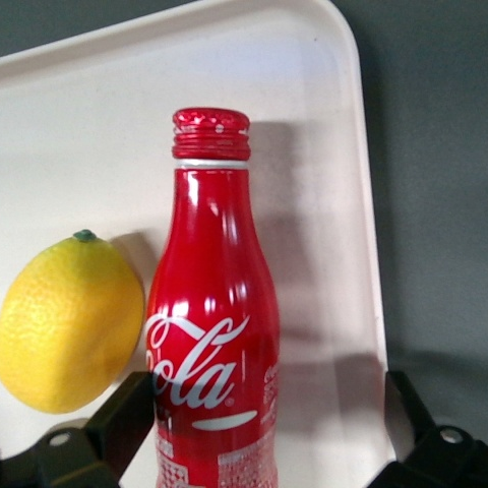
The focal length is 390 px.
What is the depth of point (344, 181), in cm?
17.3
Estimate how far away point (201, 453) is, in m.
0.14
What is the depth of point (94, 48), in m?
0.20
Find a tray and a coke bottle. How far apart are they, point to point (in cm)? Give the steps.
Tray: at (83, 133), depth ≈ 20.4 cm
Coke bottle: at (216, 337), depth ≈ 13.3 cm
Difference across the image ≈ 12.2 cm
Depth difference = 20.4 - 13.3 = 7.1 cm
Straight-line distance = √(difference across the image² + depth difference²) = √(12.2² + 7.1²) = 14.1 cm
